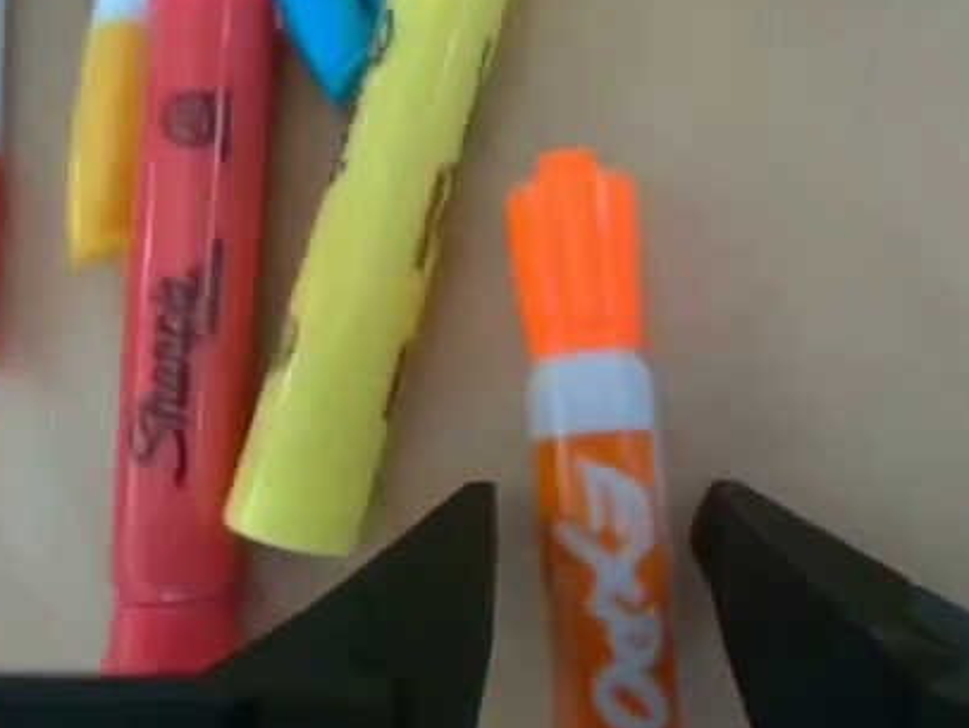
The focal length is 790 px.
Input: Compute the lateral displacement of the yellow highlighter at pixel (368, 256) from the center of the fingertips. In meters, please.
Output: Probably 0.032 meters to the left.
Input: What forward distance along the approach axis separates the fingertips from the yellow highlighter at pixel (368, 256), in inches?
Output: Looks like 0.2 inches.
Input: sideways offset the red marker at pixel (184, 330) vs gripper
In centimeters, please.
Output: Roughly 5.7 centimeters to the left.
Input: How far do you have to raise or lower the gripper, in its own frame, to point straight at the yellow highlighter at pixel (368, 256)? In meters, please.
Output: You'd move 0.038 meters up.
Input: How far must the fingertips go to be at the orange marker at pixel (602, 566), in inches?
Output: 0.5 inches in a straight line.
